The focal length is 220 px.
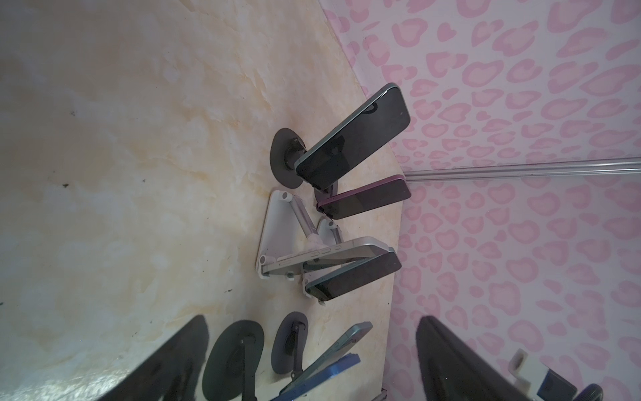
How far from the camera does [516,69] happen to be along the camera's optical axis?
471mm

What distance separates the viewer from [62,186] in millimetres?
157

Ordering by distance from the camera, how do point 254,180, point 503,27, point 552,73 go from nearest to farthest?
point 254,180 → point 503,27 → point 552,73

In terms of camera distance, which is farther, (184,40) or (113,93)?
(184,40)

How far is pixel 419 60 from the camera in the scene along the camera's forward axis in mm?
500

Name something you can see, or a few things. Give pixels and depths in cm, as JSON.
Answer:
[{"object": "white folding stand", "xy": [274, 229], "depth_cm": 31.6}]

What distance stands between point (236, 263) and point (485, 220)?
2.753 feet

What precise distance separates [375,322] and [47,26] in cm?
76.0

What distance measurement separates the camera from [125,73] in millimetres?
184

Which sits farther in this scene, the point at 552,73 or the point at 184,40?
the point at 552,73

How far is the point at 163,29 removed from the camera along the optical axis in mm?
207

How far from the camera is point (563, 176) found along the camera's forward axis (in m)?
0.684

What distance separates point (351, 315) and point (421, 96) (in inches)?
21.50

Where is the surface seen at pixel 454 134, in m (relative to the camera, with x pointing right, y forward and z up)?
(0.432, 0.678, 0.188)

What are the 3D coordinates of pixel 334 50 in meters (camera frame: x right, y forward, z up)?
(0.046, 0.450, 0.282)

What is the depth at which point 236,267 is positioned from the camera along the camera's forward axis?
0.895ft

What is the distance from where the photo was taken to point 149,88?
0.650ft

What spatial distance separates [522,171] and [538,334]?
448mm
